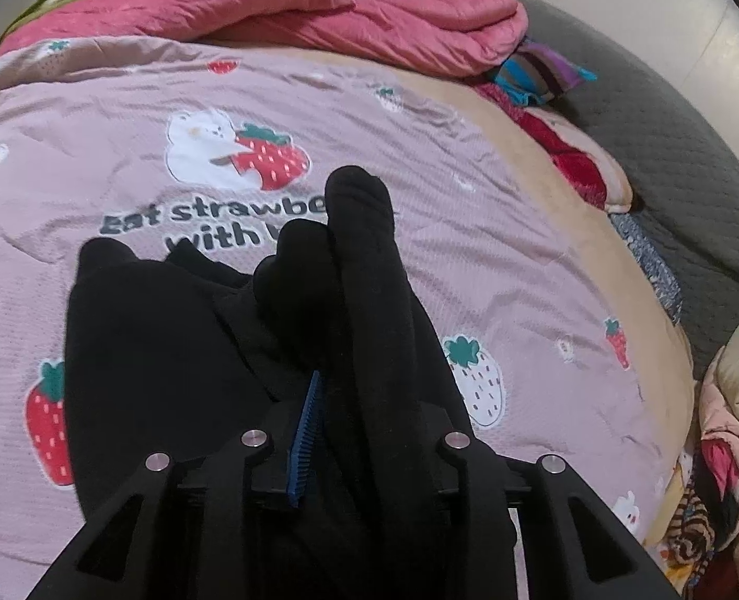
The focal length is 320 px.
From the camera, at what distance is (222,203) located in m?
0.230

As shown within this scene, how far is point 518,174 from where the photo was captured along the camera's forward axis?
0.559 metres

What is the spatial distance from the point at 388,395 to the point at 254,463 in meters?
0.040

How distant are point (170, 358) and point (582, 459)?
0.340 meters

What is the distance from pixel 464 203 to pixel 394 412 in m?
0.326

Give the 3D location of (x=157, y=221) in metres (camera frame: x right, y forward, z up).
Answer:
(-0.159, 0.199, 0.060)

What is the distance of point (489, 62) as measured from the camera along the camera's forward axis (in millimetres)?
847

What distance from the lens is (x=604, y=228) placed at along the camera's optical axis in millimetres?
646

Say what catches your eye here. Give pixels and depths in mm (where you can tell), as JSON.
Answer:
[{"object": "grey headboard", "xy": [678, 142]}, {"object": "small black garment", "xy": [156, 345], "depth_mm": 126}, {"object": "pink quilt", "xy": [313, 10]}, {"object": "pink strawberry bedspread", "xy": [93, 142]}]

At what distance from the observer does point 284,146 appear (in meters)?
0.295

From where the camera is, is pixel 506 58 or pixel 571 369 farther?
pixel 506 58

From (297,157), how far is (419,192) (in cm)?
13.5

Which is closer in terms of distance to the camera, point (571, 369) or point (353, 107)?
point (571, 369)

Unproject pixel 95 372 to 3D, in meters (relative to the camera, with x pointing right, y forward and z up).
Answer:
(-0.127, 0.107, -0.034)

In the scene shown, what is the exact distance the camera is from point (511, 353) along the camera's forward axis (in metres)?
0.264

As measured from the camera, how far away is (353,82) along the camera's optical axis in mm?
459

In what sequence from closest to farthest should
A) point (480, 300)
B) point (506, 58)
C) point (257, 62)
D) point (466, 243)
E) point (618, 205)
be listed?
point (480, 300) → point (466, 243) → point (257, 62) → point (618, 205) → point (506, 58)

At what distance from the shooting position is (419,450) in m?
0.074
